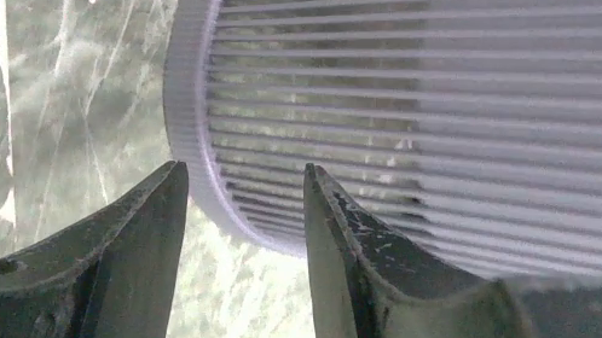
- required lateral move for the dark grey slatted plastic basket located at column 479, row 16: right
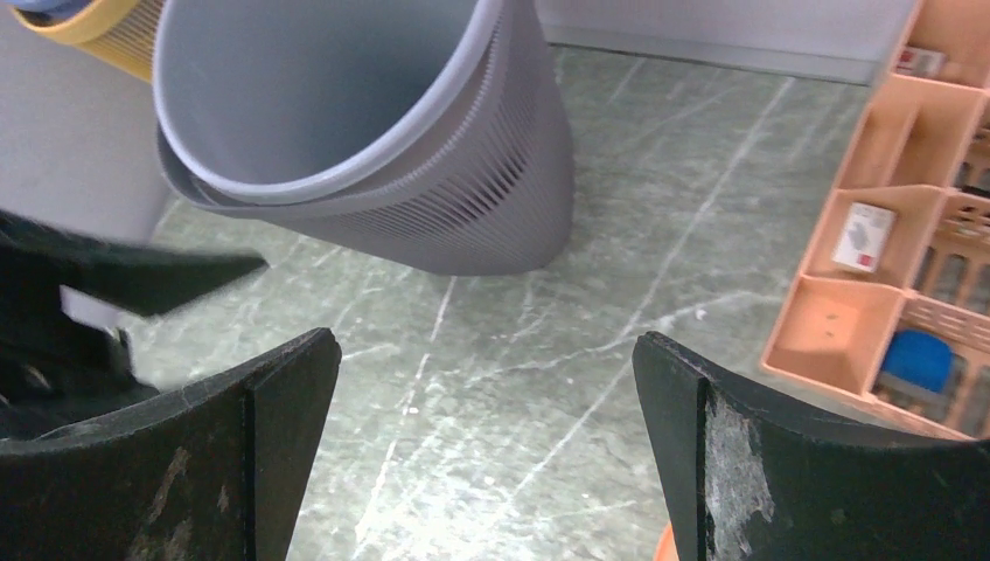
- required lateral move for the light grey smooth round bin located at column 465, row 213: left
